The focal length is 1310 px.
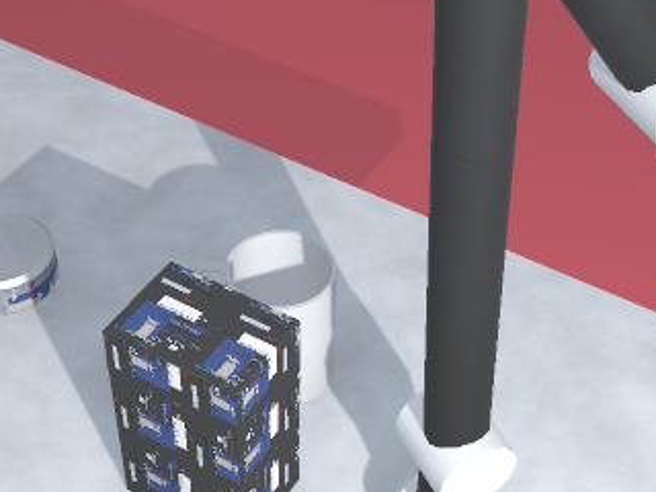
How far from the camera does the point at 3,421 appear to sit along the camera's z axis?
0.925 m

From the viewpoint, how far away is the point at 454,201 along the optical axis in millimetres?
623

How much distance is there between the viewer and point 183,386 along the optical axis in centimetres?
76.3

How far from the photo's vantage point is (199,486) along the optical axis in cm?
82.7

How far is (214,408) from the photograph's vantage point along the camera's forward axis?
760 millimetres

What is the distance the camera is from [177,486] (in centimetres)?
84.4

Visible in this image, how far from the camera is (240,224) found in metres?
1.076

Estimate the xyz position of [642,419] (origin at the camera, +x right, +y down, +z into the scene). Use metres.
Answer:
(0.226, 0.125, 0.937)

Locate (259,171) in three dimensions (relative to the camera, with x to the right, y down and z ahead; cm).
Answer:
(-5.9, -6.4, 112.4)

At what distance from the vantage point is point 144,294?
794mm

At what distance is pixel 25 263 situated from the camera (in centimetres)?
98.9
